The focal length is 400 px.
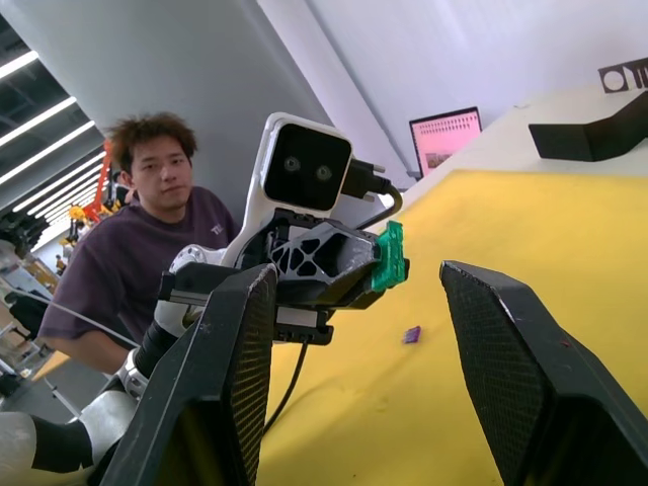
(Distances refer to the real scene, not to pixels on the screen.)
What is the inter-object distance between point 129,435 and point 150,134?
0.972 meters

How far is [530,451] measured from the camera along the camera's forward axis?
0.209 feet

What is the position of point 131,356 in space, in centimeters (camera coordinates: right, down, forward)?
(-16.8, 9.8, 35.1)

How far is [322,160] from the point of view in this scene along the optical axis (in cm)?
20.5

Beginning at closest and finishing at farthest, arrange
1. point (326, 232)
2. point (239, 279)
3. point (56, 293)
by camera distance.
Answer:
point (239, 279)
point (326, 232)
point (56, 293)

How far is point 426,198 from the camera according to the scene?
2.047ft

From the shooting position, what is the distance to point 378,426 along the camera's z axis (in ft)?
1.030

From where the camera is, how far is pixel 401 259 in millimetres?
108

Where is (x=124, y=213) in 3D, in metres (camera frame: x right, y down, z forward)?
(-0.469, -0.076, 0.943)

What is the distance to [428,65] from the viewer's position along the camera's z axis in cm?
110.0

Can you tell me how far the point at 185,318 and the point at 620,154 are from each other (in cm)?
50.8

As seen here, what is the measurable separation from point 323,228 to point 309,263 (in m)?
0.013

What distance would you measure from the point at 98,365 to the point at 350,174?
895mm

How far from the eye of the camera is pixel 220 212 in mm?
1047

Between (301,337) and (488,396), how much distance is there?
0.360 feet

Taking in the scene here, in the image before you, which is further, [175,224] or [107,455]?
[175,224]

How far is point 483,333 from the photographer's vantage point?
7.9 centimetres

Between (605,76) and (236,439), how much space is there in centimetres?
74.1

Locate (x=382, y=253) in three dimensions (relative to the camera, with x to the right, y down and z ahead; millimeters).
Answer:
(16, 2, 111)

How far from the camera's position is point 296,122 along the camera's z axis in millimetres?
199

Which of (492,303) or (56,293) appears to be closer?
(492,303)

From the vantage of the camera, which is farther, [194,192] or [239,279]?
[194,192]

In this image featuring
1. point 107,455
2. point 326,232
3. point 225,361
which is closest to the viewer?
point 225,361
